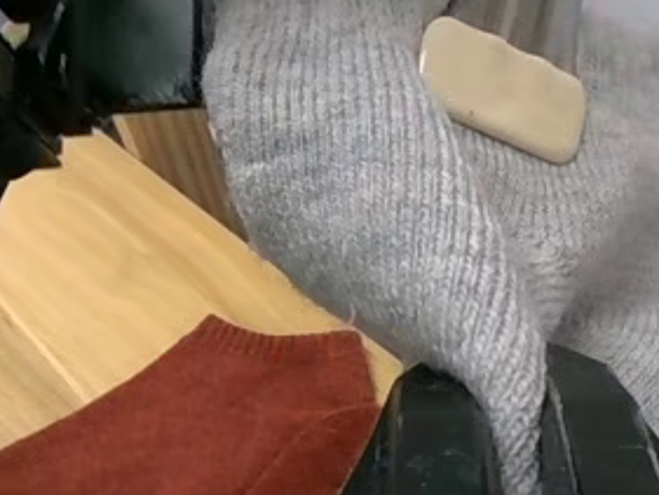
Find the distance between pixel (x=514, y=134) and the camera.

Approximately 10.1 centimetres.

Pixel (x=198, y=369) vs the light grey ribbed-knit sock at (x=437, y=209): how much deeper into the scene is the first?

Approximately 28.2 centimetres.

Estimate, in the real 3D scene, the distance from the light grey ribbed-knit sock at (x=437, y=209) to pixel (x=376, y=451).

Approximately 2.7 centimetres.

Distance, pixel (x=198, y=369) to pixel (x=378, y=179)?

Approximately 29.0 centimetres.

Between pixel (x=636, y=153) and pixel (x=376, y=451), which is further from where the shot was taken?

Pixel (x=636, y=153).

Less than 64 centimetres between the lens and pixel (x=5, y=390)?

Yes.

